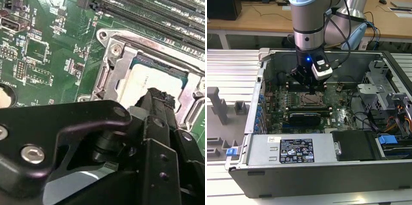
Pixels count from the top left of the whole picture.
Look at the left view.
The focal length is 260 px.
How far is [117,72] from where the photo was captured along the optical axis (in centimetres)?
19.2

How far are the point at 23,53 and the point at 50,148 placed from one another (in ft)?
0.49

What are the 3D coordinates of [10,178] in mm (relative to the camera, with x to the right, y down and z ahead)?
(-23, 19, 67)

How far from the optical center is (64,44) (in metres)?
0.20

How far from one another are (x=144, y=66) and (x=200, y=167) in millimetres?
106

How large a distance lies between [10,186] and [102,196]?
0.02 meters

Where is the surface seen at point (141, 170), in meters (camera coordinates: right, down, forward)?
(0.013, 0.022, 0.083)

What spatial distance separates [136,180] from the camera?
0.08 metres

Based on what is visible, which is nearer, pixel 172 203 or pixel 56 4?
pixel 172 203

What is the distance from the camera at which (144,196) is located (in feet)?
0.22

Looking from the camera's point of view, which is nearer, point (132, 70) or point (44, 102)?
point (132, 70)

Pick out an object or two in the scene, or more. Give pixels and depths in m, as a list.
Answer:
- cover [110, 68]: 0.194 m
- cpu [141, 79]: 0.188 m

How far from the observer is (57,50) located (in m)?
0.20

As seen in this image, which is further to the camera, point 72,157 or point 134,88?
point 134,88

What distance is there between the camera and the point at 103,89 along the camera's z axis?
20.2cm

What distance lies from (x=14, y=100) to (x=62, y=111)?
0.15 meters

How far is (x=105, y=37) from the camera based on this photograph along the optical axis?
19.1 centimetres

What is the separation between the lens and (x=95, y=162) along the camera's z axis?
4.17 inches
